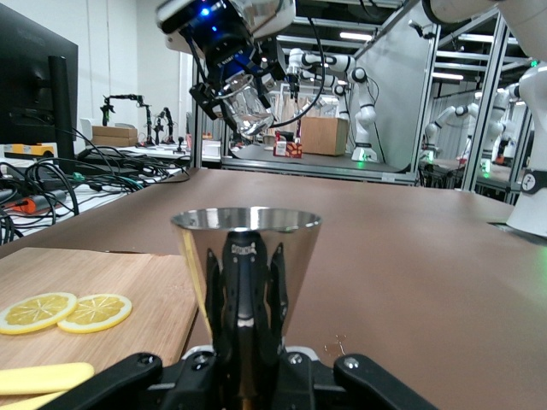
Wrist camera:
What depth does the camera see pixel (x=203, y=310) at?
around 4.3 inches
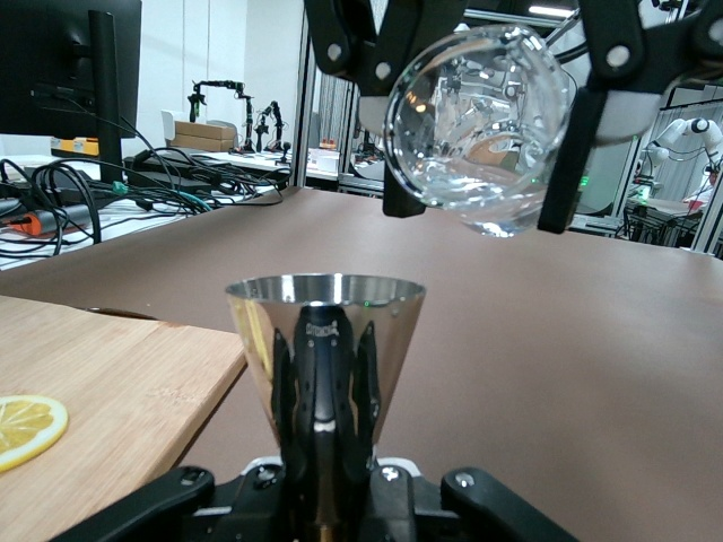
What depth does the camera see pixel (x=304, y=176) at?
around 51.6 inches
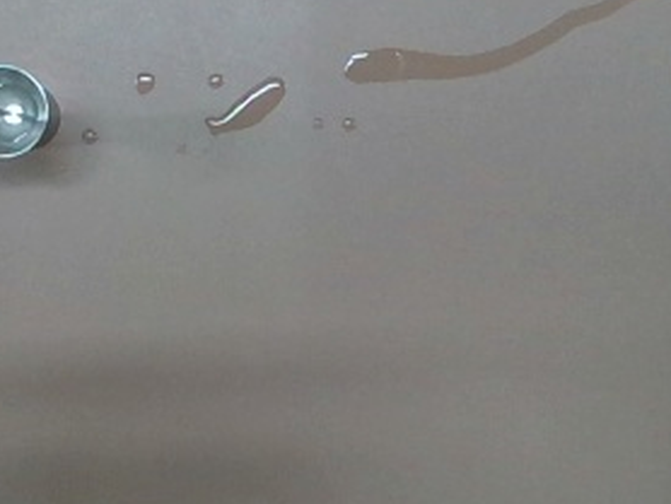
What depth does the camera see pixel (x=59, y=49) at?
around 22.4 inches
